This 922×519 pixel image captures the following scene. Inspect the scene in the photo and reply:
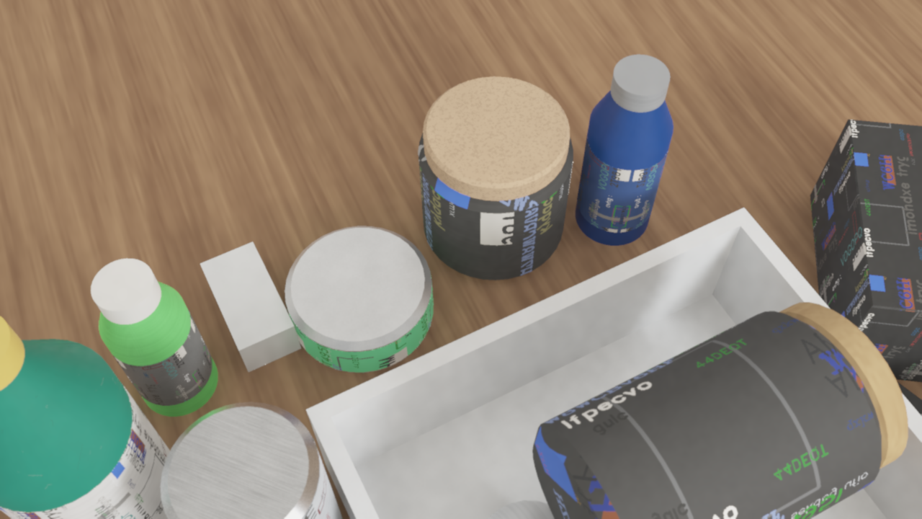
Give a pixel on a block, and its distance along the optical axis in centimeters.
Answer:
(251, 306), 54.1 centimeters

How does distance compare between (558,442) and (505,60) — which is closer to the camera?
(558,442)

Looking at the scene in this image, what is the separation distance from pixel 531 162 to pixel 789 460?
210mm

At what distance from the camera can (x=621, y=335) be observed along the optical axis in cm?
55.2

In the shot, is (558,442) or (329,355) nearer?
(558,442)

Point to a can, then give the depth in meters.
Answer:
(360,298), 0.534 meters

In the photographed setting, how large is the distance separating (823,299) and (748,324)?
0.16 meters

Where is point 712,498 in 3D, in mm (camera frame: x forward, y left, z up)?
(369, -99, -94)

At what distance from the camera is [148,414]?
534 millimetres

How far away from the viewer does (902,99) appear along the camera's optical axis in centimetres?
66.0

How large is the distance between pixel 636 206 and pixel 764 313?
5.83 inches

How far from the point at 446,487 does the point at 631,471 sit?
0.16 metres

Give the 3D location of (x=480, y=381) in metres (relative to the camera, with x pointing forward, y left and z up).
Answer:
(0.505, -0.011, -0.066)

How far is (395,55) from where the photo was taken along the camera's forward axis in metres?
0.69

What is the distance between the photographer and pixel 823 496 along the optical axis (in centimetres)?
39.0

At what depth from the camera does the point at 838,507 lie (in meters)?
0.50

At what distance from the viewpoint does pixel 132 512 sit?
42.5cm

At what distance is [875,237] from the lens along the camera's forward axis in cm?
50.5

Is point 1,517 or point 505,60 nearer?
point 1,517
